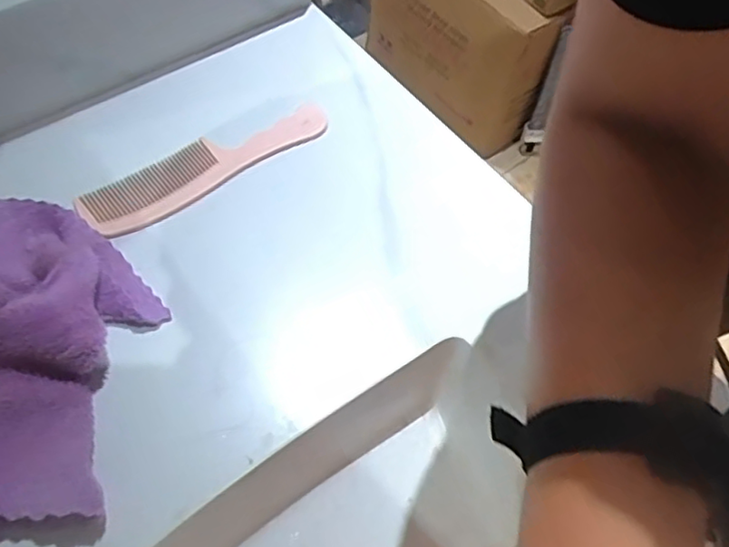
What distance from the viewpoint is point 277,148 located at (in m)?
0.532

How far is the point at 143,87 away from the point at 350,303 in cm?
26.7

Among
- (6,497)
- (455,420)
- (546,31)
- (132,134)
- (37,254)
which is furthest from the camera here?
(546,31)

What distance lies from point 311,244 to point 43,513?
0.262 m

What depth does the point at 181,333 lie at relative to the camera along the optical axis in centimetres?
44.4

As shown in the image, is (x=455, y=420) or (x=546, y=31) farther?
(x=546, y=31)

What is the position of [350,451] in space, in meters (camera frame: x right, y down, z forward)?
(-0.010, 0.131, 0.472)

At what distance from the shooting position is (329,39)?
612 millimetres

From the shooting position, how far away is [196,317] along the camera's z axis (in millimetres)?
454

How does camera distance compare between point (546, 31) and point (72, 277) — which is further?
point (546, 31)

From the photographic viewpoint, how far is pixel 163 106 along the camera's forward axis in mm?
557

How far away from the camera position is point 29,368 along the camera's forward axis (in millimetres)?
393

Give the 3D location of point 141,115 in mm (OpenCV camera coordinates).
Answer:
(-193, -137, 554)

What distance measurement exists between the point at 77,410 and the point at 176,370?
0.064 metres

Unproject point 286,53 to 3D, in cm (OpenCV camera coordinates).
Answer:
(-7.3, -20.4, 59.5)

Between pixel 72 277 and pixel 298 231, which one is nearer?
pixel 72 277

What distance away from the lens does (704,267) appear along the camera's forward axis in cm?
29.1

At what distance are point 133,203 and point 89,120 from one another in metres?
0.102

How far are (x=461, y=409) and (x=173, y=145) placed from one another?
13.45 inches

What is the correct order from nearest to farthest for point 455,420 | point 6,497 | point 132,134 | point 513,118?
point 6,497
point 455,420
point 132,134
point 513,118

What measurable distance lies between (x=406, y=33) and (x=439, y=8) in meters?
0.097

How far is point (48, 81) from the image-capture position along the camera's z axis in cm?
52.2

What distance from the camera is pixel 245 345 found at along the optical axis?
0.448 metres
